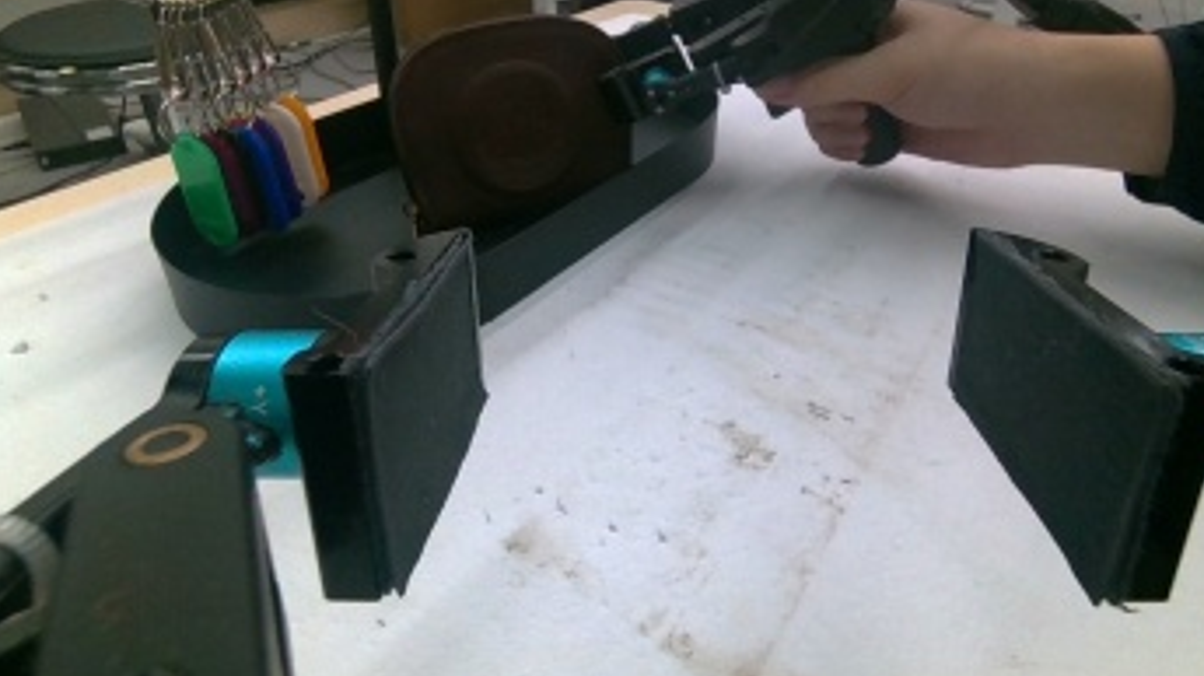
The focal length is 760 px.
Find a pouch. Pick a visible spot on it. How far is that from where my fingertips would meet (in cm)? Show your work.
Where the fingertips would meet: at (716, 323), depth ≈ 11.4 cm
Pouch: at (505, 117), depth ≈ 31.8 cm
Forward = object depth - fingertip depth = 31.8 - 11.4 = 20.4 cm
Right of the fingertips ≈ -7.1 cm
Down from the fingertips ≈ -7.3 cm
Distance = sqrt(forward^2 + right^2 + down^2) = sqrt(20.4^2 + (-7.1)^2 + (-7.3)^2) = 22.8 cm
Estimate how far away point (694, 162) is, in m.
0.390
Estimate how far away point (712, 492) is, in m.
0.225
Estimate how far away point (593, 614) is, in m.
0.192
